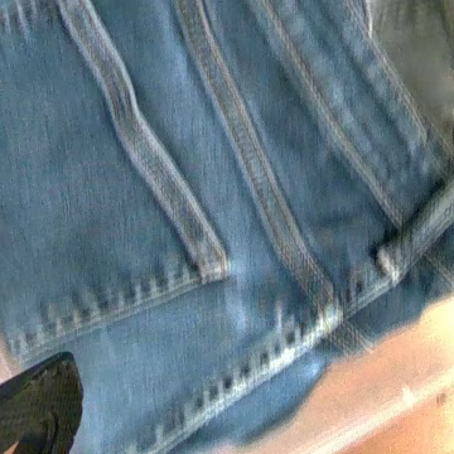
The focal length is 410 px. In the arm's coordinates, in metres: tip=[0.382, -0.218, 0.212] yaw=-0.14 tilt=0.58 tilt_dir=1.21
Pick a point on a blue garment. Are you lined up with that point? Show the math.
Blue garment: pixel (232, 183)
Spot straight below the gripper: (252, 325)
Gap right in the picture ≈ -0.010 m
Gap up in the picture ≈ 0.063 m
Picture right, in the arm's axes = (cos(yaw), sin(yaw)) = (cos(-0.14), sin(-0.14)) = (0.990, -0.140)
Picture up, in the arm's axes = (-sin(yaw), cos(yaw)) = (0.140, 0.990)
Move = gap right × picture right + gap up × picture up = -0.010 × (0.990, -0.140) + 0.063 × (0.140, 0.990) = (-0.001, 0.064) m
Goal = tip + move = (0.382, -0.218) + (-0.001, 0.064) = (0.381, -0.154) m
Distance to move = √((-0.001)² + 0.064²) = 0.064 m
Lined up (within 0.02 m)? 0.064 ≥ 0.02, so no
